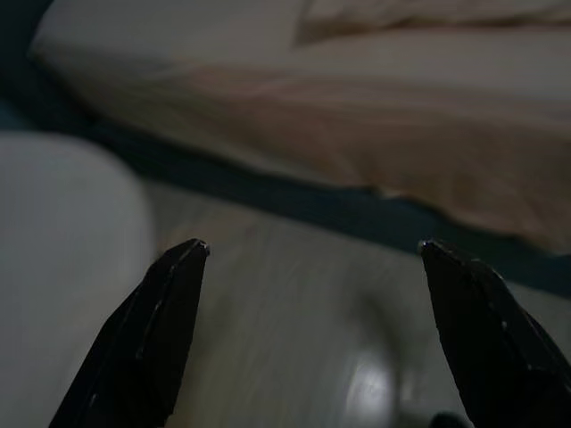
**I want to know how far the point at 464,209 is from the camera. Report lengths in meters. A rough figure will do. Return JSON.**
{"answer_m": 0.48}

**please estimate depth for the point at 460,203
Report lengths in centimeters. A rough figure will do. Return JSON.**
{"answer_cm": 47}

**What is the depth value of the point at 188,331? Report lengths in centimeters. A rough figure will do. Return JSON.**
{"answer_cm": 9}

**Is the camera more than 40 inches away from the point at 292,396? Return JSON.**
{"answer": false}

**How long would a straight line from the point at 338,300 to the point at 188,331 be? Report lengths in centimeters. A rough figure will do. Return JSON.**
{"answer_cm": 65}

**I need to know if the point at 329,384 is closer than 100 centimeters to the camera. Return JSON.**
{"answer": true}

